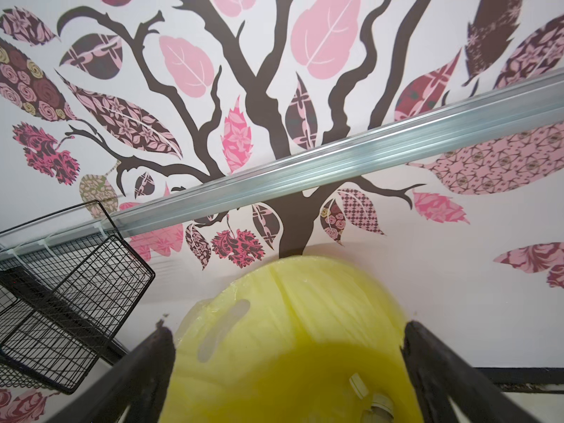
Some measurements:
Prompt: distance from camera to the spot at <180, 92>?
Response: Somewhere near 25.1 centimetres.

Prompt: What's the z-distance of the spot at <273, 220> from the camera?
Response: Depth: 34.1 centimetres.

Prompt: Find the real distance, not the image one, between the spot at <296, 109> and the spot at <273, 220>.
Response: My estimate is 15.0 centimetres.

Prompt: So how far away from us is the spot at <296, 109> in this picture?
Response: That's 24.3 centimetres.

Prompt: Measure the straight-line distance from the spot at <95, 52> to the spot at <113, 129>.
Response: About 7.8 centimetres.

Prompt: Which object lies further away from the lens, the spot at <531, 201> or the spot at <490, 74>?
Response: Looks like the spot at <531, 201>.

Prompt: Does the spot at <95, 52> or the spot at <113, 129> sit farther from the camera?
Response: The spot at <113, 129> is the more distant one.

